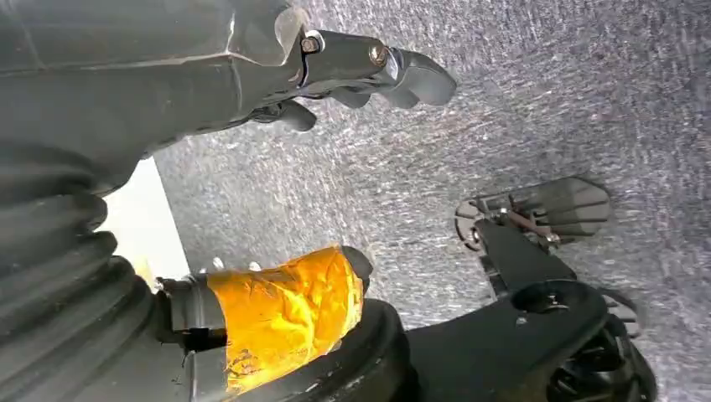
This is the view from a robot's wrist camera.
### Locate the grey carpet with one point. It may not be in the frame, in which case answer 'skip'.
546,100

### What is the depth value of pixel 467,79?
59.5 centimeters

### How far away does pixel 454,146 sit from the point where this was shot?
64.2 centimeters

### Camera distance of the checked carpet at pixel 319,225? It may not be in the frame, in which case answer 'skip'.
skip

